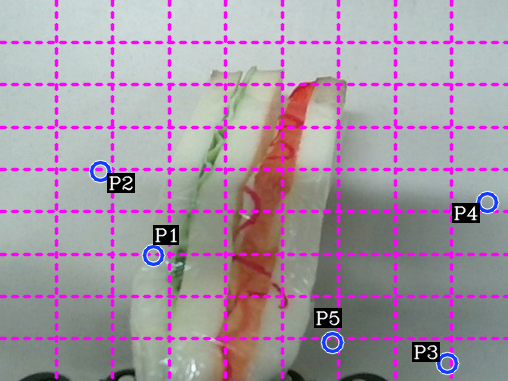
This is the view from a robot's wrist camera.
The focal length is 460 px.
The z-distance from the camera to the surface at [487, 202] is 222 millimetres.
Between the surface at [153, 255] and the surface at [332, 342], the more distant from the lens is the surface at [332, 342].
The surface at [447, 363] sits 237 millimetres from the camera.
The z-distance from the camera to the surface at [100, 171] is 218 millimetres.
